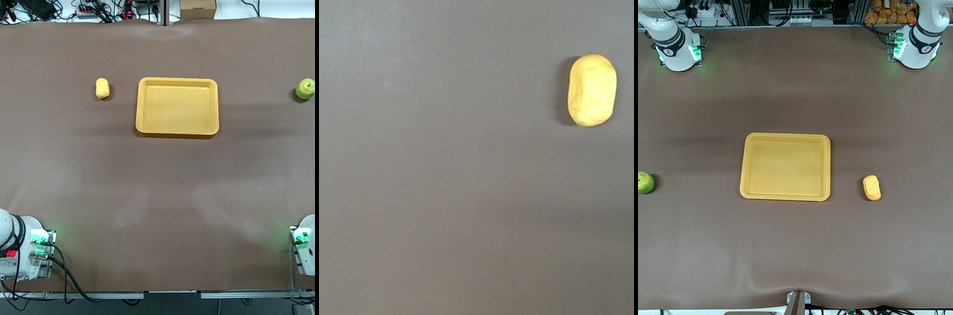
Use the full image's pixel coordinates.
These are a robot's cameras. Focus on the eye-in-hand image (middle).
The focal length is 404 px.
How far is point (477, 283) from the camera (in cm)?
66.1
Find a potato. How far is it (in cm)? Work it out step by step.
Location: (592, 88)
Edge pixels: (592, 54), (592, 126)
Size in the image = 126 − 54 = 72 px
Physical size ≈ 9.4 cm
Distance from the camera = focal length × physical size ÷ size in the image = 404 × 9.4 ÷ 72 = 52.7 cm
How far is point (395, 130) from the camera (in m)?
0.595
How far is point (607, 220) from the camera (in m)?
0.618
